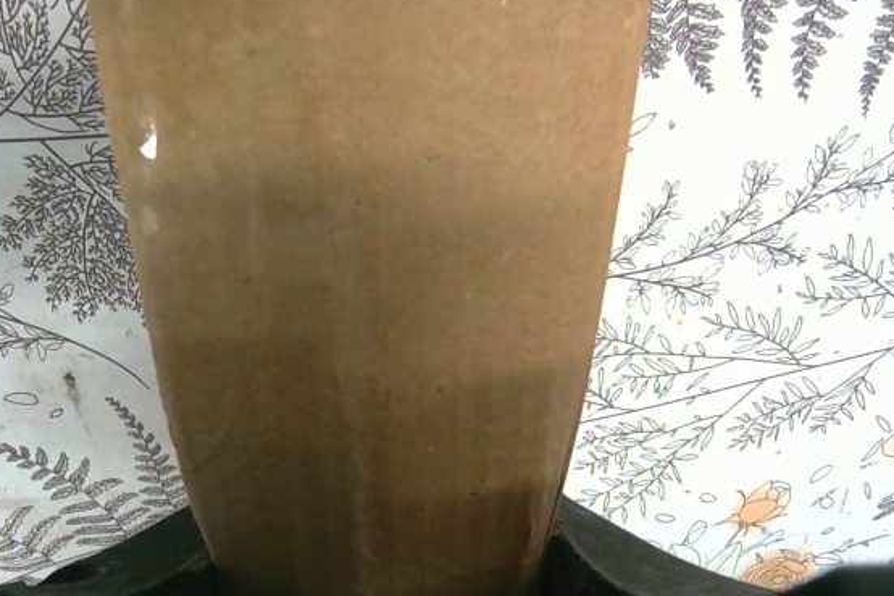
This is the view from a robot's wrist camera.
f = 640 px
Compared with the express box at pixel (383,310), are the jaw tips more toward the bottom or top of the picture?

Bottom

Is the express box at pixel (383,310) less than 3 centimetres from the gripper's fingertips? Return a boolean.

False

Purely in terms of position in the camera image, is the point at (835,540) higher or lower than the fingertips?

Lower

